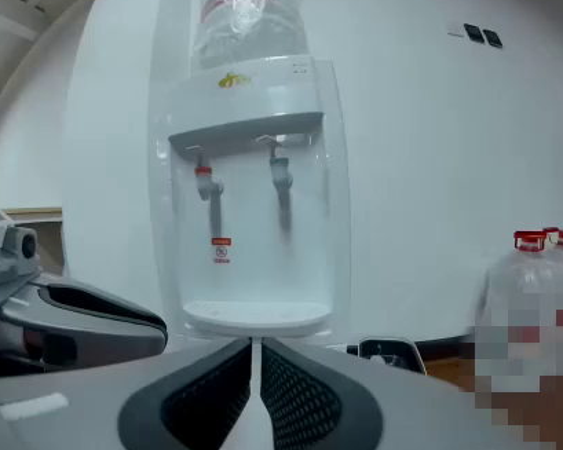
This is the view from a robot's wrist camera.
[INFO] 3D distance between the dispenser at (253, 196) and the spot at pixel (406, 103): 62 centimeters
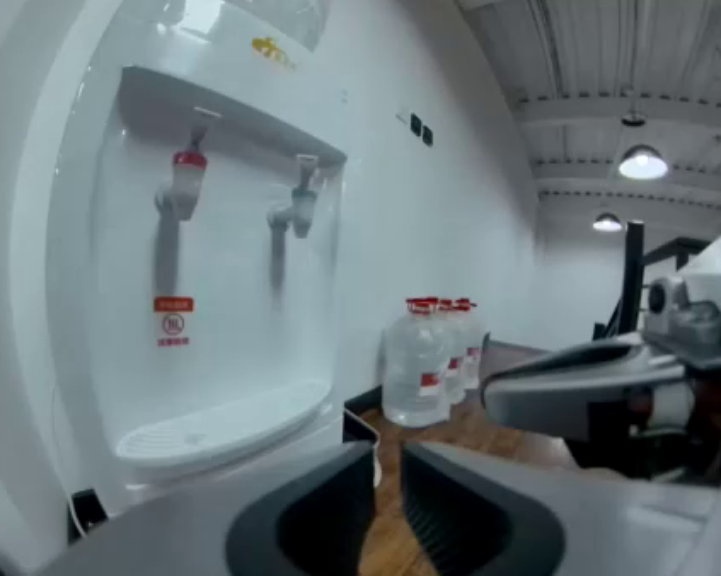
[INFO] 3D distance between the spot at pixel (266, 261) and the spot at pixel (140, 408): 18 centimeters
